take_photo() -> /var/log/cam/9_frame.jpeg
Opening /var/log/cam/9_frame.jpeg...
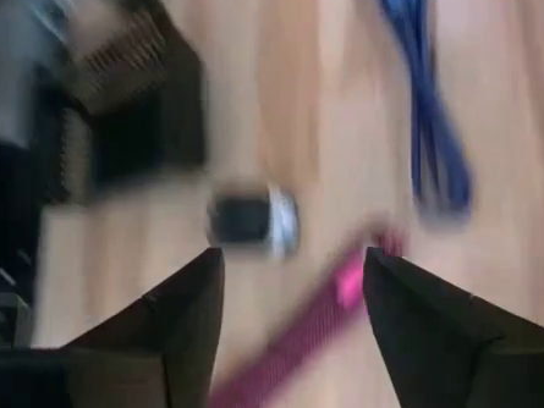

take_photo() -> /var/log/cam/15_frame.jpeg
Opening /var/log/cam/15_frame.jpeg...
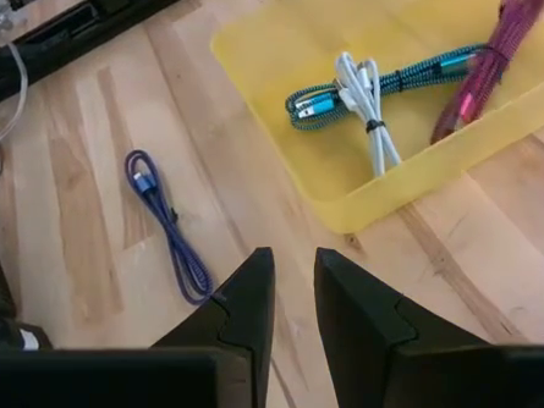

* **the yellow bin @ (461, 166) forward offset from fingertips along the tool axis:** 6 in
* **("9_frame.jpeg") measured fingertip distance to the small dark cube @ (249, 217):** 3 in
